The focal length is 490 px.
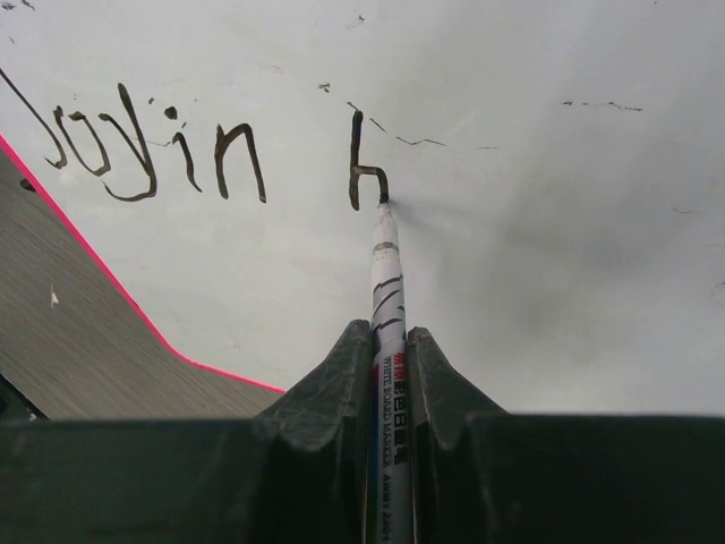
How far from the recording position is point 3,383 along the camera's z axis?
50.7 centimetres

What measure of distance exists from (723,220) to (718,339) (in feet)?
0.189

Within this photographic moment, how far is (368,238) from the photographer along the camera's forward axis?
0.202 metres

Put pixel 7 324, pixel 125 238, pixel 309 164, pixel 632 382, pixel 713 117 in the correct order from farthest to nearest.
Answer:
pixel 7 324 → pixel 125 238 → pixel 632 382 → pixel 309 164 → pixel 713 117

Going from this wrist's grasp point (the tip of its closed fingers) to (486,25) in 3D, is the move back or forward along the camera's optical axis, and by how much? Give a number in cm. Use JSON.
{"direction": "back", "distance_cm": 2.4}

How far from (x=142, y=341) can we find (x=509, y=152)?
0.399 metres

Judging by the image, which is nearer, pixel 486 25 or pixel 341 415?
pixel 341 415

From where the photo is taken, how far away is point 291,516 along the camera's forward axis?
0.163ft

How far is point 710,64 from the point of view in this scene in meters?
0.111

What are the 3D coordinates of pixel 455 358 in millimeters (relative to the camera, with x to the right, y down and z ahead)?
(48, 44, 247)

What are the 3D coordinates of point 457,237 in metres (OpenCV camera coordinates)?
(0.036, -0.013, 0.182)

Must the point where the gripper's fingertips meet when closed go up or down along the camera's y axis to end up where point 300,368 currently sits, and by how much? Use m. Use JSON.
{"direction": "down", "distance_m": 0.046}

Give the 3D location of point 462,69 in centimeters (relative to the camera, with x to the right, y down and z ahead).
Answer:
(2.8, -5.6, 13.5)

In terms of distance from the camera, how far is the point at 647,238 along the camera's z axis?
0.152 meters

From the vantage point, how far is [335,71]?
0.151m

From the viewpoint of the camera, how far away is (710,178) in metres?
0.130

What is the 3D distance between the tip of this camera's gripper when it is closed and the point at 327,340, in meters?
0.144

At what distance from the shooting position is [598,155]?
5.43 inches

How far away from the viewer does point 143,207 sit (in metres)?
0.251

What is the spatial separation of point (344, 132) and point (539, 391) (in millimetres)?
162

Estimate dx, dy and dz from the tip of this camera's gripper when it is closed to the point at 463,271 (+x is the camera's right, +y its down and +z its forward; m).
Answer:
(0.032, -0.020, 0.047)

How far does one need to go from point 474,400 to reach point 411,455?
0.061ft

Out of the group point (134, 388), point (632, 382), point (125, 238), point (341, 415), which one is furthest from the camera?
point (134, 388)

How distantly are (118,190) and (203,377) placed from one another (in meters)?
0.224

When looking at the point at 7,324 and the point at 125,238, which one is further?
the point at 7,324

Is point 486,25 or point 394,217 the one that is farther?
point 394,217
